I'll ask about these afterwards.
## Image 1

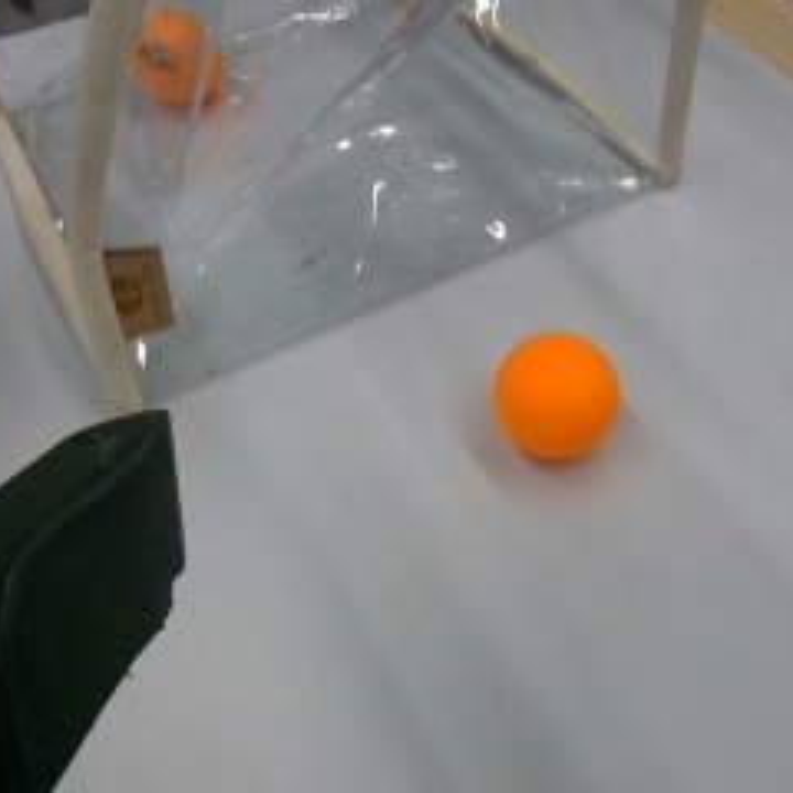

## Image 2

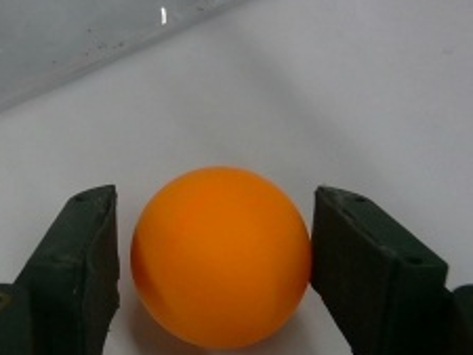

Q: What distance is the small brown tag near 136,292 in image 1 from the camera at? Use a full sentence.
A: The camera is separated from the small brown tag near 136,292 in image 1 by 23.0 cm.
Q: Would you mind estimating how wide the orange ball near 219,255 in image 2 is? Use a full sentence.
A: In reality, the orange ball near 219,255 in image 2 is 3.4 cm wide.
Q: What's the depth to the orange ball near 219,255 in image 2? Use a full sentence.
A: The orange ball near 219,255 in image 2 is at a depth of 7.9 cm.
